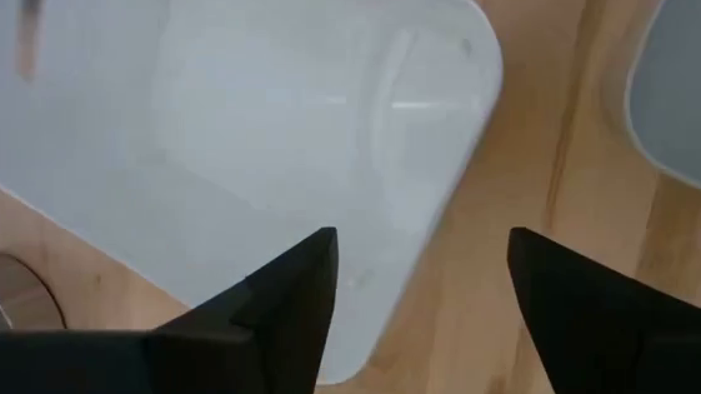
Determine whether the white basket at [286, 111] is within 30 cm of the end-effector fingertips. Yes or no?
yes
